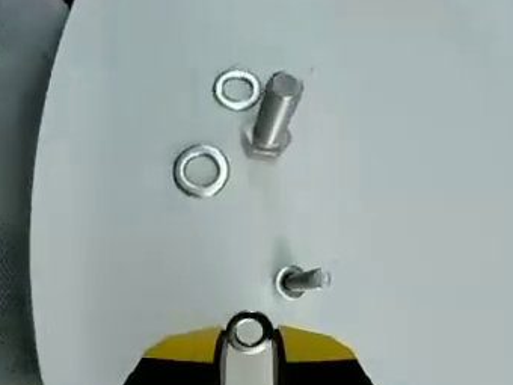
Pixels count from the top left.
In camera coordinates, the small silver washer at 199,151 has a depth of 8 inches.
